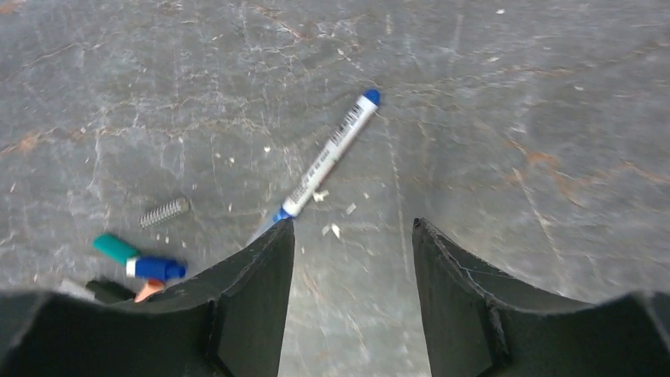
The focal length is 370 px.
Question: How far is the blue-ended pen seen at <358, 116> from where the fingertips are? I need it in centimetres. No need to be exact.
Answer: approx. 10 centimetres

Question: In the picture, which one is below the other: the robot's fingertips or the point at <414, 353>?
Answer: the point at <414, 353>

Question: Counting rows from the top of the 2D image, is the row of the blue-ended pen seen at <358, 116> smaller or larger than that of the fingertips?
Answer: smaller

